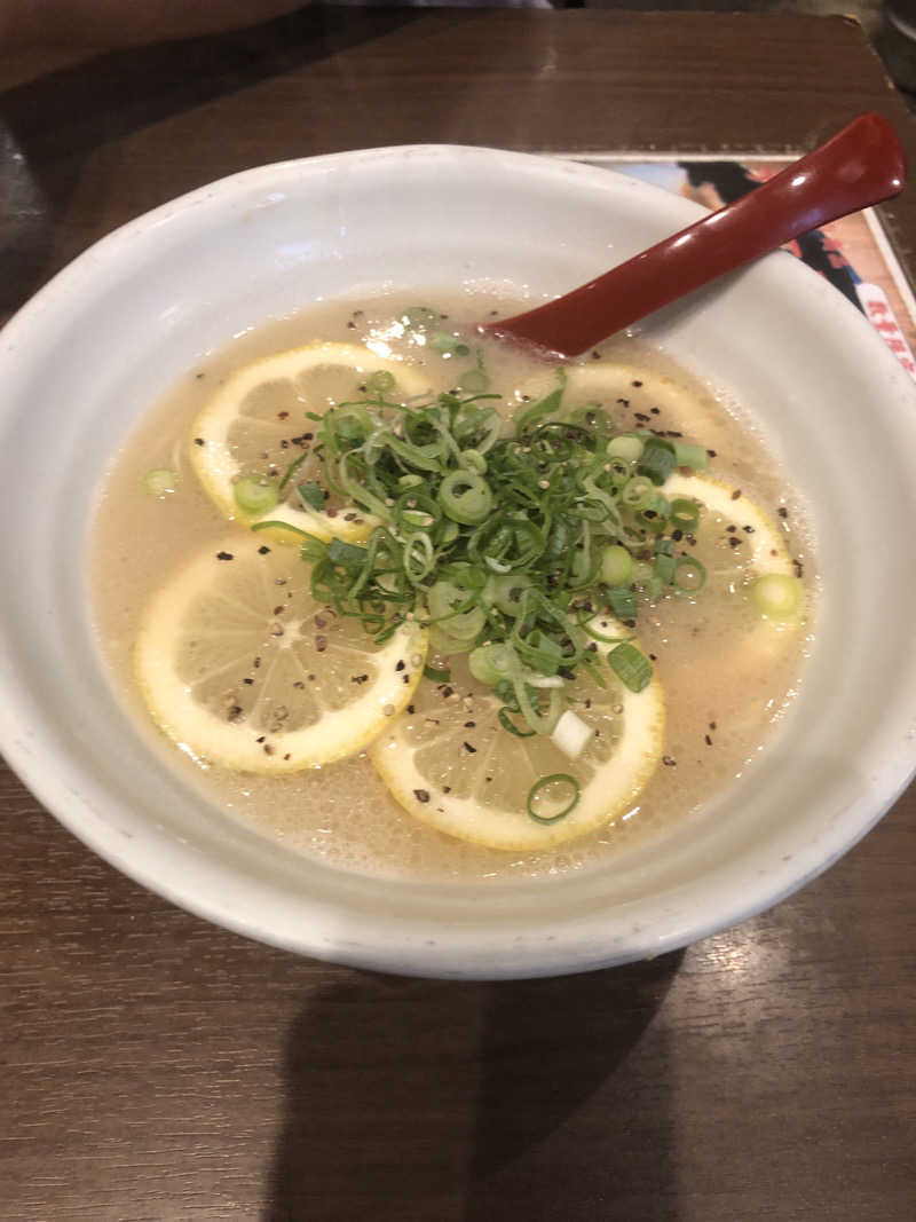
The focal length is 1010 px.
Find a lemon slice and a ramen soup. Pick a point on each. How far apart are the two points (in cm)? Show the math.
Lemon slice: at (267, 662), depth ≈ 21.4 cm
Ramen soup: at (449, 591), depth ≈ 21.3 cm
Difference in the image plane ≈ 4.2 cm
Depth difference = 21.4 - 21.3 = 0.1 cm
Distance = sqrt(difference in the image plane^2 + depth difference^2) = sqrt(4.2^2 + 0.1^2) = 4.2 cm
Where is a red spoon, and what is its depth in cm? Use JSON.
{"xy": [721, 241], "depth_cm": 23.7}
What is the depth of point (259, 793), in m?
0.20
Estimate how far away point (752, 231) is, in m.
0.24
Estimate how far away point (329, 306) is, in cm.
27.6
